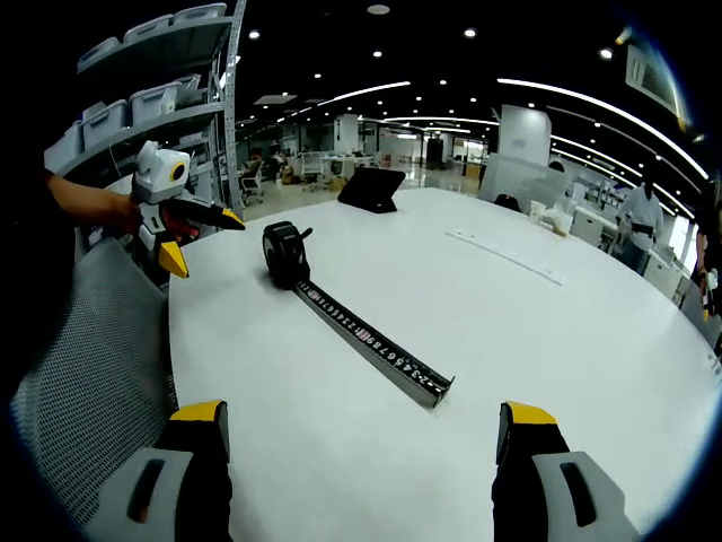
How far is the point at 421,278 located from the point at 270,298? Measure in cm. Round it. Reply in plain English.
As the crow flies, the point at 421,278 to the point at 270,298 is 22 cm.
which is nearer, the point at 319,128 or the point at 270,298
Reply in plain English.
For the point at 319,128 versus the point at 270,298, closer to the camera is the point at 270,298.
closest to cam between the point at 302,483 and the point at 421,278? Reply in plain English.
In the comparison between the point at 302,483 and the point at 421,278, the closer to the camera is the point at 302,483.
